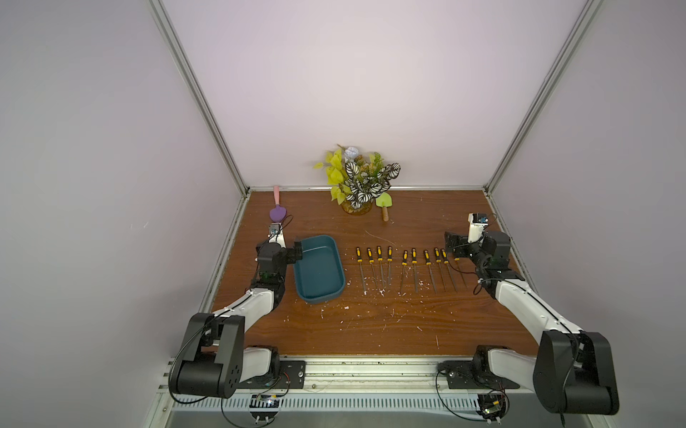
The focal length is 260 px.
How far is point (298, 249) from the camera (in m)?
0.842
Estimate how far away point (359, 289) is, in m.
0.920
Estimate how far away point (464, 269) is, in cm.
96.8
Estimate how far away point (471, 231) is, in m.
0.783
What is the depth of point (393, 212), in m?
1.147
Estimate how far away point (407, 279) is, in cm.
94.7
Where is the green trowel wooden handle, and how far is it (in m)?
(385, 201), 1.193 m
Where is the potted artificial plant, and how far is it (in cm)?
(355, 180), 90.1 cm
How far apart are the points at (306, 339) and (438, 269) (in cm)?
52.6
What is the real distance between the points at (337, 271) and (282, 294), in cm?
28.3
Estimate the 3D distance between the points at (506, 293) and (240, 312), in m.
0.568
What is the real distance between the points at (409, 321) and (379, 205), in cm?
50.6
